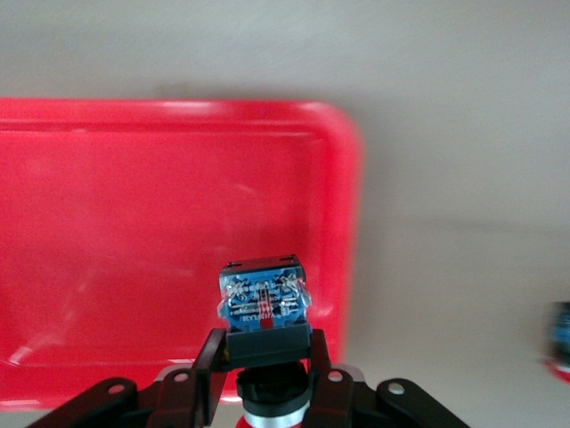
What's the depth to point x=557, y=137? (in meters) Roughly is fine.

The depth is 0.26 m.

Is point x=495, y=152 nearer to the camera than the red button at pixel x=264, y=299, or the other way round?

The red button at pixel x=264, y=299 is in front.

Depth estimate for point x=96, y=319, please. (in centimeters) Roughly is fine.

The depth is 30 cm.

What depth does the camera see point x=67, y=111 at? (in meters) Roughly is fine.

Depth: 0.21 m.

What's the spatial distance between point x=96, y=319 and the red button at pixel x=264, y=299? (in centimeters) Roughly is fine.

23 cm

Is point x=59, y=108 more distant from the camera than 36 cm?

No

